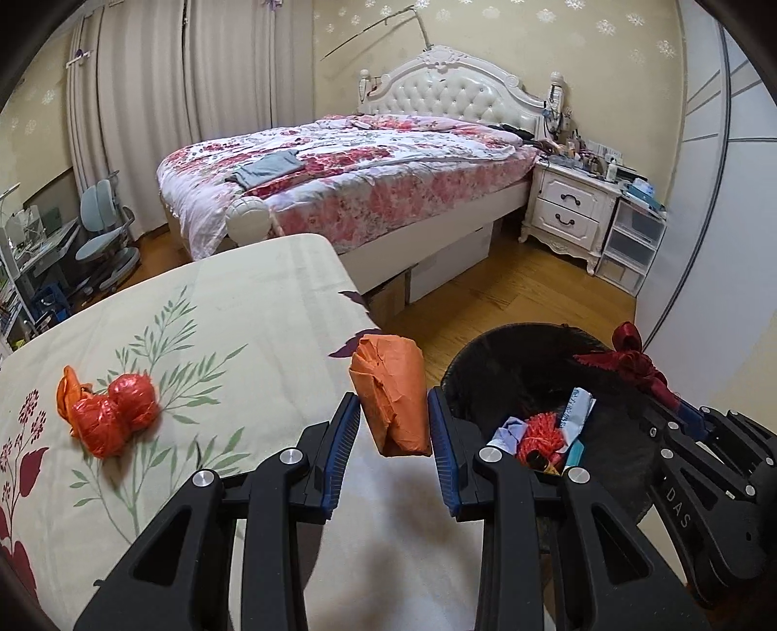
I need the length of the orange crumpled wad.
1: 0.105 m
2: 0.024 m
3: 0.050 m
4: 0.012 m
3
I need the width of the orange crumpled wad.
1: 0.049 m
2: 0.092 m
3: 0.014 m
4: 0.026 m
4
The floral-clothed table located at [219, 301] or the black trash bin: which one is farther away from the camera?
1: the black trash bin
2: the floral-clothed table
1
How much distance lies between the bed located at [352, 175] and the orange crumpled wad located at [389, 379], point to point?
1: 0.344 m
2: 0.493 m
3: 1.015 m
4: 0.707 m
4
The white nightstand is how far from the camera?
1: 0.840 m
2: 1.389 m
2
